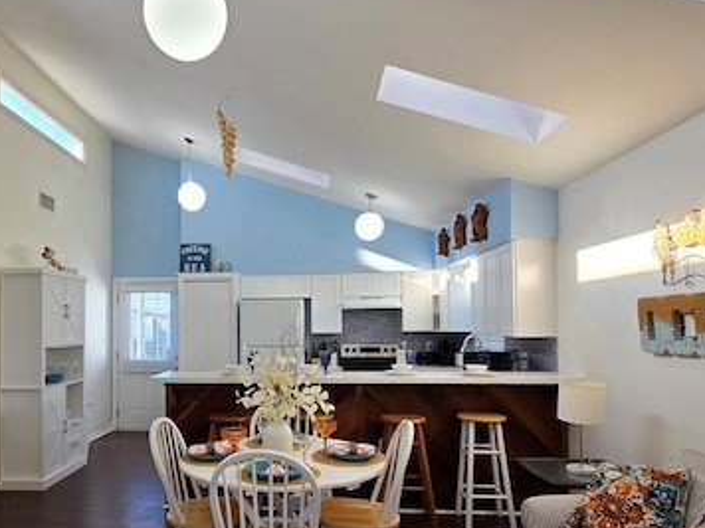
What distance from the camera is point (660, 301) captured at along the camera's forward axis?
3309mm

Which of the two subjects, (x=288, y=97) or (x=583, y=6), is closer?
(x=583, y=6)

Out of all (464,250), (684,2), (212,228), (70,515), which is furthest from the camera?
(212,228)

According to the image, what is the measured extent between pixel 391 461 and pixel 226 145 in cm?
230

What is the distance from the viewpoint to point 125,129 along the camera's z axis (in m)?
6.71

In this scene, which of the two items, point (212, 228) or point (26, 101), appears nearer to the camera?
point (26, 101)

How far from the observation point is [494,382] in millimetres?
4199

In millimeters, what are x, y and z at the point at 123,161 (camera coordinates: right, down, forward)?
(-3306, -1447, 7411)

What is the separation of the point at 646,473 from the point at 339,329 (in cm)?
494

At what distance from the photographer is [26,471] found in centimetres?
418

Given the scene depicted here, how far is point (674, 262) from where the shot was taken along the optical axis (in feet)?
10.7

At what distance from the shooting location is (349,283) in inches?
284

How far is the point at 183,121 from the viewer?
5.71 meters

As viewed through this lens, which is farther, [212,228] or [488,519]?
[212,228]

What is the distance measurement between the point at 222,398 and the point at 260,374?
163cm

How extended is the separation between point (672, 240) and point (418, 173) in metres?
2.36

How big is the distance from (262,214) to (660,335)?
17.6 ft

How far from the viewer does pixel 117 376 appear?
22.7 ft

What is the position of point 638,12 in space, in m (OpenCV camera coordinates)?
(1.11, -0.99, 2.49)

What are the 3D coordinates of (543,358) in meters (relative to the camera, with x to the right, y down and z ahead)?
(1.61, 0.86, 4.89)

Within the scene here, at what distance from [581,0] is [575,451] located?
124 inches

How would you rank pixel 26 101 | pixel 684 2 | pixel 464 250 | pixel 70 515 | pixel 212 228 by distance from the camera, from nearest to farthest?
pixel 684 2 → pixel 70 515 → pixel 26 101 → pixel 464 250 → pixel 212 228

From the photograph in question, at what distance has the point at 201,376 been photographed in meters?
4.06
